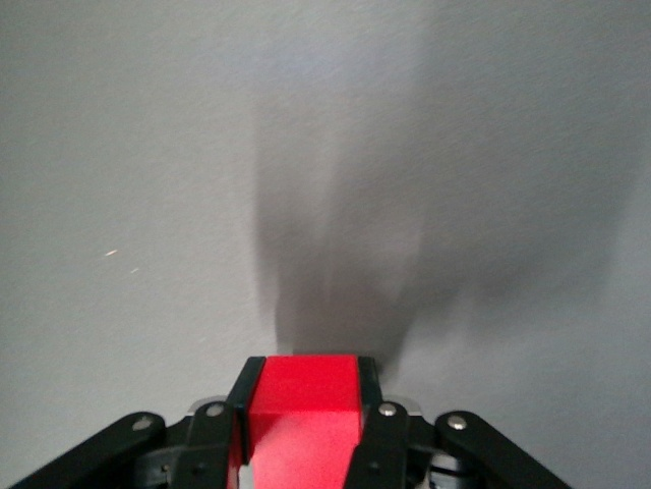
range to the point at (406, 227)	15.3 centimeters.
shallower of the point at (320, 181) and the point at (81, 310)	The point at (320, 181).
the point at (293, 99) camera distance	14.9 centimeters.
